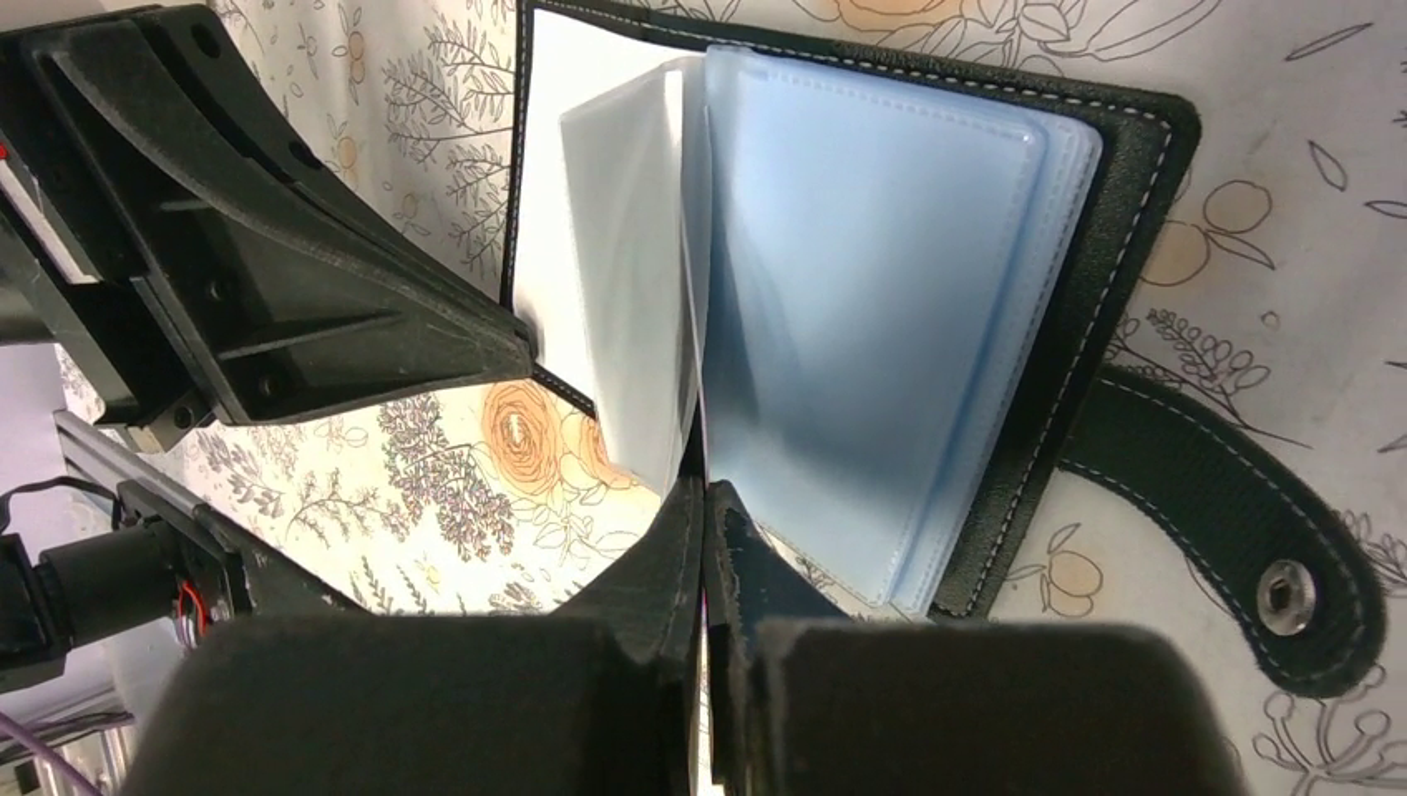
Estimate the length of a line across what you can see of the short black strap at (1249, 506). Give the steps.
Physical size ≈ 2.1 cm
Edges: (1193, 562), (1287, 470)
Size in the image = √((1287 - 1193)² + (562 - 470)²) = 132 px
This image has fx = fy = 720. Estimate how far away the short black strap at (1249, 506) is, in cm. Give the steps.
Distance from the camera = focal length × physical size / size in the image = 720 × 2.1 / 132 = 11.5 cm
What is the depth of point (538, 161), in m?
0.19
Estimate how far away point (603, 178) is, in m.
0.15
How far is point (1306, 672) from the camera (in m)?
0.12
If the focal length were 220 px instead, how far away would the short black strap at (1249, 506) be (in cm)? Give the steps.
Distance from the camera = focal length × physical size / size in the image = 220 × 2.1 / 132 = 3.5 cm
